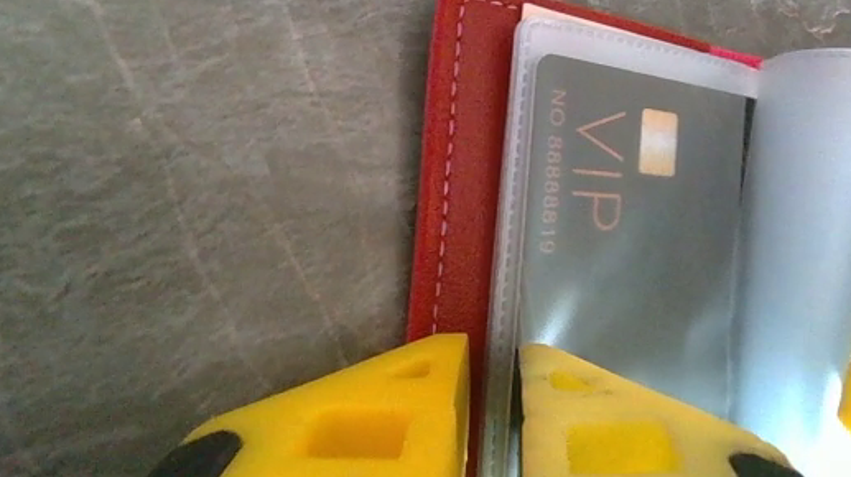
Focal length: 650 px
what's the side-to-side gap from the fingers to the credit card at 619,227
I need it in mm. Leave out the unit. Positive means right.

22

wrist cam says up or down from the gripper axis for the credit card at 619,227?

up

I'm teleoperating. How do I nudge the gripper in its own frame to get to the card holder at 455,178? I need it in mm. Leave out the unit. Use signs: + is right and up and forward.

-5, 26, 15

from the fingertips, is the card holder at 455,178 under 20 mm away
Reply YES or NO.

NO.

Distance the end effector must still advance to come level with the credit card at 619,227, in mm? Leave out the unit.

21

